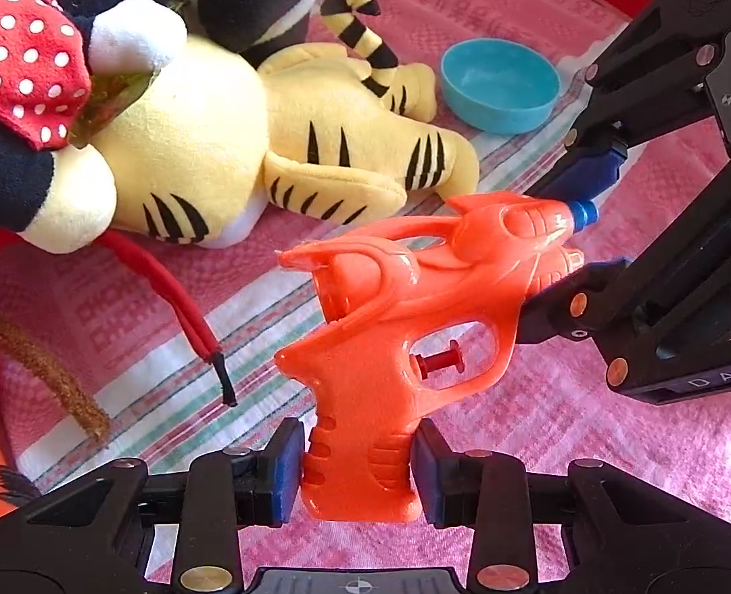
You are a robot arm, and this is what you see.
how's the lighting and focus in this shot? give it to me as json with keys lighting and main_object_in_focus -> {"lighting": "bright", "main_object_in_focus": true}
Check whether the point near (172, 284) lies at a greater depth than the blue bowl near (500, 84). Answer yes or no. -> no
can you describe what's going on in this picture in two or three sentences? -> a black gripper is holding a bright orange toy water gun by its handle, and another black gripper reaches in from the right near the barrel. behind it are some plush toys, including a yellow one with black stripes, and a blue bowl. everything is over a pink cloth with a striped band running across it.
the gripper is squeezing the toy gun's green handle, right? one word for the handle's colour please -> orange
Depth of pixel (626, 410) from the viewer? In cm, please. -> 19.7
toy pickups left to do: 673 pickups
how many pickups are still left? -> there are 673 pickups left to do.
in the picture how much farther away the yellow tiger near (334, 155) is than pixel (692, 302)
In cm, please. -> 11.7
